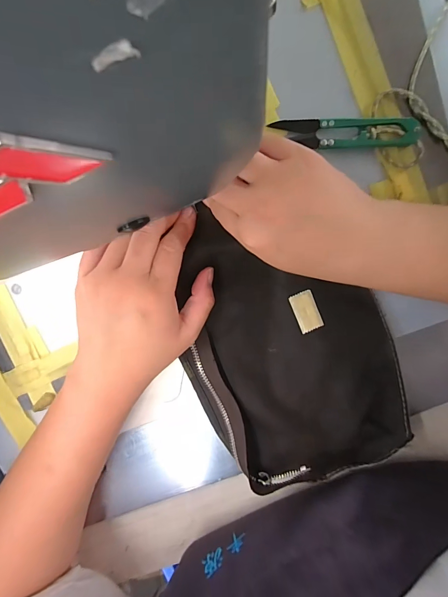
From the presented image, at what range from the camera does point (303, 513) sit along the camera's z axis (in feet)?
0.812

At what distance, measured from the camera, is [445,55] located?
0.758 ft

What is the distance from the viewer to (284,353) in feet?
0.860

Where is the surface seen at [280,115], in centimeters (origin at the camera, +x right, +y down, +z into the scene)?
(4.3, -14.0, 24.7)

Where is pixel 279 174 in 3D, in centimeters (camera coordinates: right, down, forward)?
(3.2, -7.2, 18.9)

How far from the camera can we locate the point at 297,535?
0.236 meters

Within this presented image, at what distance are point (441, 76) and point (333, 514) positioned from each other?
1.085 ft

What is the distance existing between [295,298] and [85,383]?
0.168 metres

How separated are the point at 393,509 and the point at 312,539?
61 millimetres

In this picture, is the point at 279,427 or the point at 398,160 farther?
the point at 279,427

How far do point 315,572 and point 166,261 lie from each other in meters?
0.231

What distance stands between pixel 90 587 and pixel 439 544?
27.2cm

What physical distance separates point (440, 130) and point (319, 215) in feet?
0.416

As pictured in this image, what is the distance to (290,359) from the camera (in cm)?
26.2

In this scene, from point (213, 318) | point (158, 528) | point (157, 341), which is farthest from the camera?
point (158, 528)

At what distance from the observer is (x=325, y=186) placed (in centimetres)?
19.3

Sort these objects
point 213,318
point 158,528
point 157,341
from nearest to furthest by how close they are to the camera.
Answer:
point 157,341, point 213,318, point 158,528

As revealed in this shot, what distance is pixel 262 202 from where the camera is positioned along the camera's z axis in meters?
0.191

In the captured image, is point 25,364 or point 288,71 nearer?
point 288,71

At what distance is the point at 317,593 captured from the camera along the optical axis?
20.8cm

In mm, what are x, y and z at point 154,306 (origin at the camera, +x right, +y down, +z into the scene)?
(-46, 5, 213)

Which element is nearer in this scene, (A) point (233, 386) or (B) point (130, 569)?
(A) point (233, 386)

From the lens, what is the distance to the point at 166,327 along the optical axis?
221 millimetres
